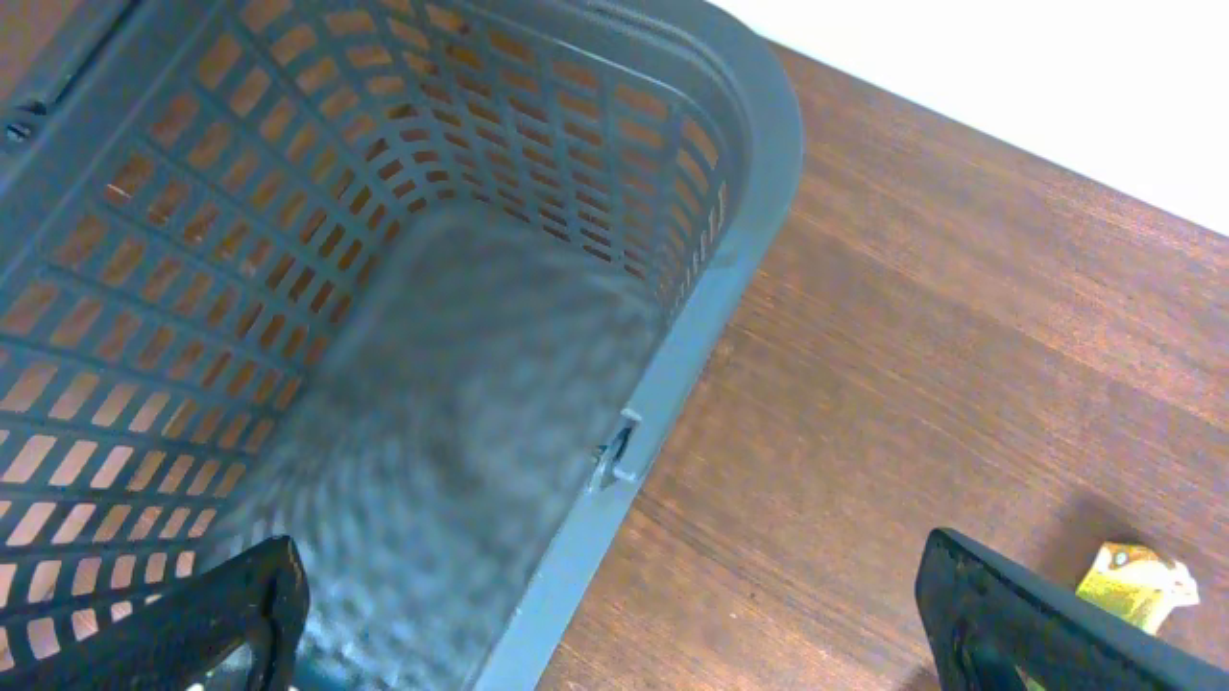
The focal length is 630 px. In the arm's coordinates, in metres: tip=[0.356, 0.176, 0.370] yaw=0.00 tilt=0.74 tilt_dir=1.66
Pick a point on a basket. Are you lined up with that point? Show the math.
Basket: pixel (753, 175)
Spot straight below the gripper: (655, 534)
Error right in the image ≈ 0.038 m
Error up in the image ≈ 0.116 m
Image right, in the arm's axes = (cos(yaw), sin(yaw)) = (cos(0.00), sin(0.00)) = (1.000, 0.000)
Image up, in the arm's axes = (-sin(yaw), cos(yaw)) = (0.000, 1.000)
Move = error right × image right + error up × image up = 0.038 × (1.000, 0.000) + 0.116 × (0.000, 1.000) = (0.038, 0.116) m
Target = tip + move = (0.356, 0.176) + (0.038, 0.116) = (0.394, 0.292) m
Length of the move = √(0.038² + 0.116²) = 0.122 m
Lined up (within 0.02 m)? 0.122 ≥ 0.02, so no
